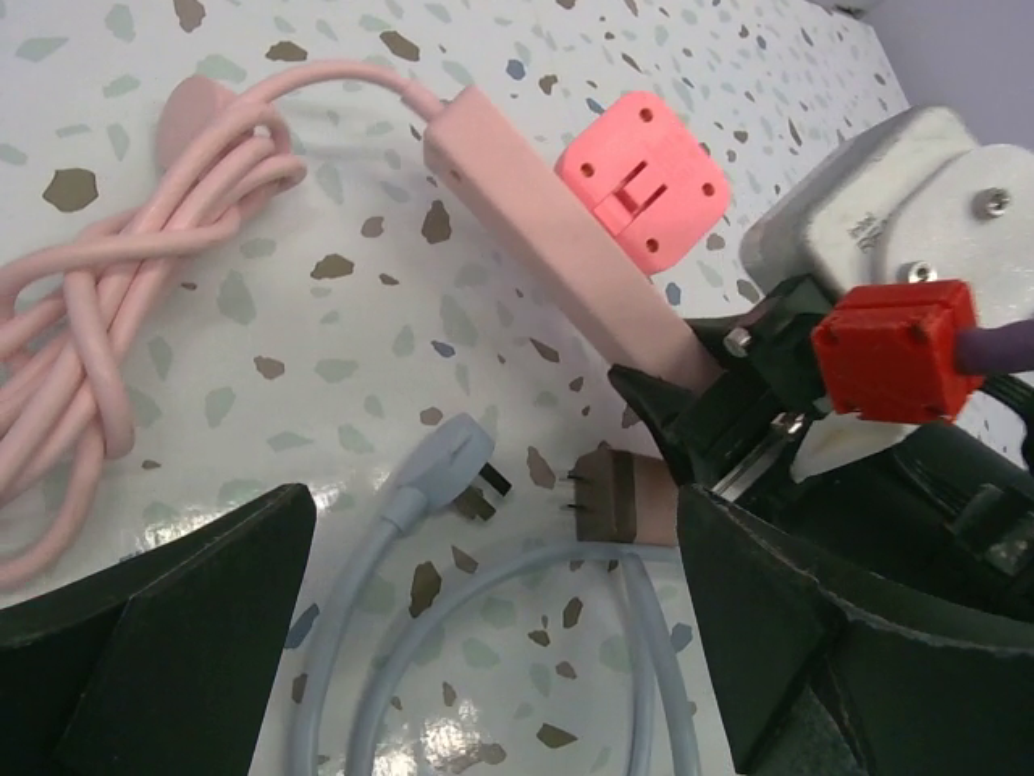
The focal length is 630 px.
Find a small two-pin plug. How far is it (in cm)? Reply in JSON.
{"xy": [440, 472], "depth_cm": 22.4}
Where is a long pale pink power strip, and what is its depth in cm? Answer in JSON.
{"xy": [62, 400], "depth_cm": 17.0}
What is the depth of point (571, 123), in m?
0.368
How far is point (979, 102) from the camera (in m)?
0.650
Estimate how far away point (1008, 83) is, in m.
0.630
